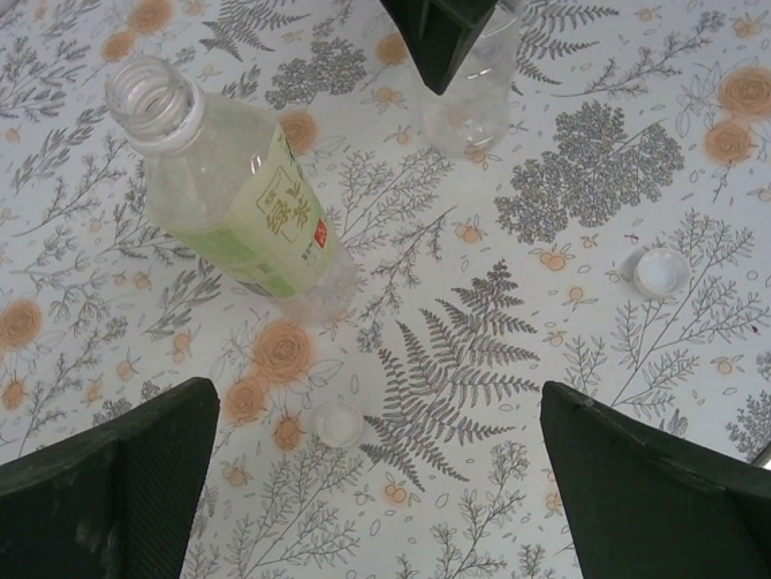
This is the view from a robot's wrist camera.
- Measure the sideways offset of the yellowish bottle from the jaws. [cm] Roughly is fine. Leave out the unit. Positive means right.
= -6
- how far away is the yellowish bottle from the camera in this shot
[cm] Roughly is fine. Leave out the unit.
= 20
